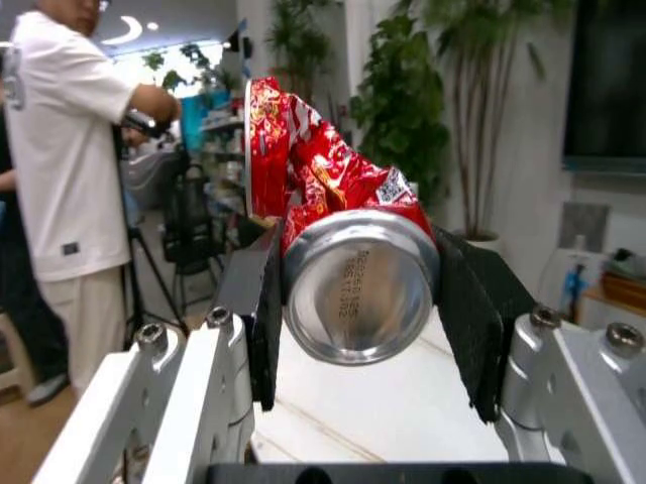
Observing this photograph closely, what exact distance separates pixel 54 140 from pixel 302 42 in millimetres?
3186

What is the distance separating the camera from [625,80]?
70.13 inches

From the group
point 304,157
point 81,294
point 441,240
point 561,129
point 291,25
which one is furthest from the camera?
point 291,25

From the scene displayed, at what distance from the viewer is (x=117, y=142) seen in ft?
4.049

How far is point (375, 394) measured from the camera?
2.132 feet

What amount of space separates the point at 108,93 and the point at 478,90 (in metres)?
2.367

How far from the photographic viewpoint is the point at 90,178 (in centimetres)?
112.5

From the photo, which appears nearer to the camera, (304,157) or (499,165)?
(304,157)

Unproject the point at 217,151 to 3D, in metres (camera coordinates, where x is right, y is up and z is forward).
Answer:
(-1.216, 0.806, 3.834)

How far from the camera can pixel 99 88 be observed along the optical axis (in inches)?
40.91

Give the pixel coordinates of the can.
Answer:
(343, 232)

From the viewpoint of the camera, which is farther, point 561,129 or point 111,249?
point 561,129

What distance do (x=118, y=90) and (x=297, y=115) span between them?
1170 millimetres

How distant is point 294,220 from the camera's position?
12.1cm

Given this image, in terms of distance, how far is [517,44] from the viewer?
235.1cm

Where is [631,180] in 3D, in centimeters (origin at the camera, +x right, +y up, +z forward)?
(180.4, 27.1, 188.8)

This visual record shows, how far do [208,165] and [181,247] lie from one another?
1.443 meters

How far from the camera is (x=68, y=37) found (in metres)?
1.018
